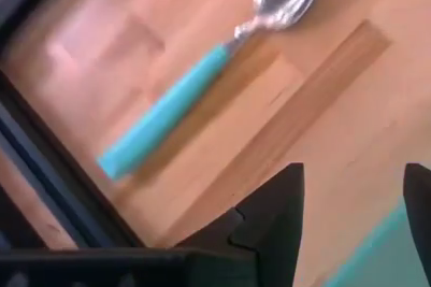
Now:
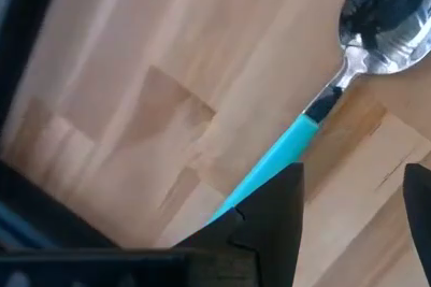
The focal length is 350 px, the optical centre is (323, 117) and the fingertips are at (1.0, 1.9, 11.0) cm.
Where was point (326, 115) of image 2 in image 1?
[237, 52]
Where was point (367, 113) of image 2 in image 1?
[264, 56]
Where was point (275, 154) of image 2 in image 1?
[198, 71]
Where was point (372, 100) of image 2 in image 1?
[269, 48]
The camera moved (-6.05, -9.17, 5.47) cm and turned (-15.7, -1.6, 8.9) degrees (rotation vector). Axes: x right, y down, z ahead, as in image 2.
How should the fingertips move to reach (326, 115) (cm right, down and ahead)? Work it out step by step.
Match in image 1: (237, 52)
Lens distortion: small
With the camera's turn undone = (237, 52) rotated by (15.7, 1.6, -8.9) degrees = (223, -39)
Parallax in y = -39 - 115 = -154 px
Pixels from centre = -39 - 117 = -156 px
Depth = (focal length * move down - pixels from centre * move ahead) / parallax = (350 * (-9.17) - (-156) * 5.47) / (-154) = (-3209.5 - (-853.32)) / (-154) = -2356.18 / (-154) = 15.3 cm
Right of the camera = (x - centre x) * depth / focal length = (326 - 323) * 15.3 / 350 = 0.1 cm
Down from the camera = (y - centre y) * depth / focal length = (115 - 117) * 15.3 / 350 = -0.1 cm
Offset = (right, down, depth) - fingertips = (0.1, -0.1, 15.3) - (1.0, 1.9, 11.0) = (-0.9, -2.0, 4.3) cm
Would closing now pinch that exact spot? no
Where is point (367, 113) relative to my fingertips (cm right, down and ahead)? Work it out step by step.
Match in image 1: (264, 56)
Lens distortion: small
With the camera's turn undone = (264, 56) rotated by (15.7, 1.6, -8.9) degrees = (252, -39)
Parallax in y = -39 - 113 = -152 px
Pixels from centre = -39 - 117 = -156 px
Depth = (focal length * move down - pixels from centre * move ahead) / parallax = (350 * (-9.17) - (-156) * 5.47) / (-152) = (-3209.5 - (-853.32)) / (-152) = -2356.18 / (-152) = 15.5 cm
Right of the camera = (x - centre x) * depth / focal length = (367 - 323) * 15.5 / 350 = 1.9 cm
Down from the camera = (y - centre y) * depth / focal length = (113 - 117) * 15.5 / 350 = -0.2 cm
Offset = (right, down, depth) - fingertips = (1.9, -0.2, 15.5) - (1.0, 1.9, 11.0) = (0.9, -2.1, 4.5) cm
Would closing now pinch that exact spot? no
